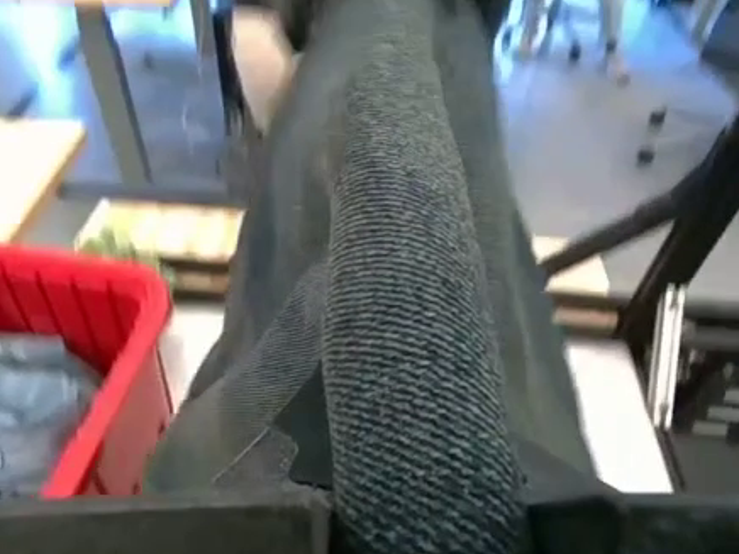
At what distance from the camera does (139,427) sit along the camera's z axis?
468mm

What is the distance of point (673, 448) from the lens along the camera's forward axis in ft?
2.026

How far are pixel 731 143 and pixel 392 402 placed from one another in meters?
0.589

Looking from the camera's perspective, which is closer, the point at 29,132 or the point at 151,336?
the point at 151,336

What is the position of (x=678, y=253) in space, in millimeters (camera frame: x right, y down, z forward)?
(328, -25, 612)

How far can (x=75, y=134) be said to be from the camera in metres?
0.951

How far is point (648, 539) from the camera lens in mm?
36

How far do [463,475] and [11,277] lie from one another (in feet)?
1.712

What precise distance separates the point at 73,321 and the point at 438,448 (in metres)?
0.518

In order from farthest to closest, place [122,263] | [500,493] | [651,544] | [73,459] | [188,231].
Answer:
[188,231] → [122,263] → [73,459] → [500,493] → [651,544]

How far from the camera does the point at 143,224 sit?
0.827 m

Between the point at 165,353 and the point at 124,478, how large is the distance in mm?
225

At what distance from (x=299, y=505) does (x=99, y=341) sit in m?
0.540

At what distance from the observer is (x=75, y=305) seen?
1.565 ft

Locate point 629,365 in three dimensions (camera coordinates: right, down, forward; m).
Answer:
(0.317, 0.108, 0.696)

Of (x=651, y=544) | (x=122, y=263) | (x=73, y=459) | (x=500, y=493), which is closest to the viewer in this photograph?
(x=651, y=544)

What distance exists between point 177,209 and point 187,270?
0.516 feet

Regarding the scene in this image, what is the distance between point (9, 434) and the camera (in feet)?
1.431

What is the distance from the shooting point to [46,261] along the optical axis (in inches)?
17.87

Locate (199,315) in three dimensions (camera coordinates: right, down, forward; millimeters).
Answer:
(-225, 51, 705)

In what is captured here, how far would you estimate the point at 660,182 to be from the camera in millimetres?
2368

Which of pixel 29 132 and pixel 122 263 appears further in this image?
pixel 29 132

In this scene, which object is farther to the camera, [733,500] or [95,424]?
[95,424]
